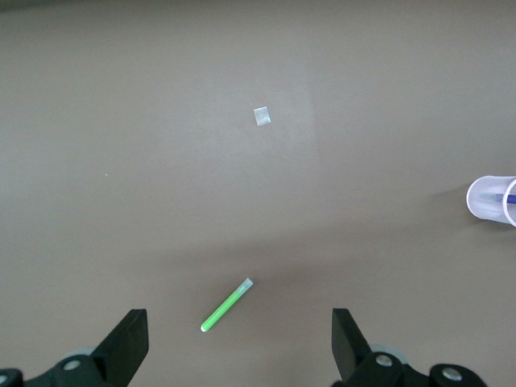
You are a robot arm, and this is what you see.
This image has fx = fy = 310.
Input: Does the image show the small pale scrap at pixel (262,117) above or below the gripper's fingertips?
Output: Above
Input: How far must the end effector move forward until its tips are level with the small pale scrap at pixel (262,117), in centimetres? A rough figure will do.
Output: Roughly 42 cm
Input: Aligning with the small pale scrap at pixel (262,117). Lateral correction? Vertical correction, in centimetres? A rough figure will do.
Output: 1 cm to the right, 17 cm up
